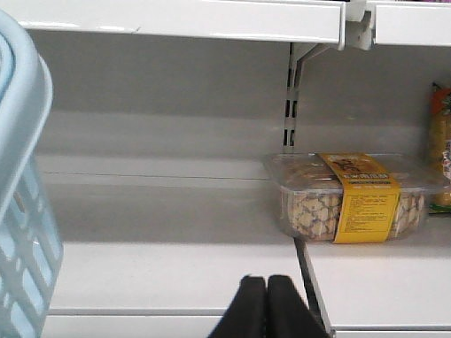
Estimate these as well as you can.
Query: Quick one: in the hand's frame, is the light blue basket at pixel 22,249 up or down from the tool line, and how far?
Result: down 2.5 cm
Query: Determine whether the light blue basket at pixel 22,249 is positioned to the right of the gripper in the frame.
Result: no
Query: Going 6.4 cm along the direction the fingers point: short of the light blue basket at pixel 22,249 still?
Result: yes
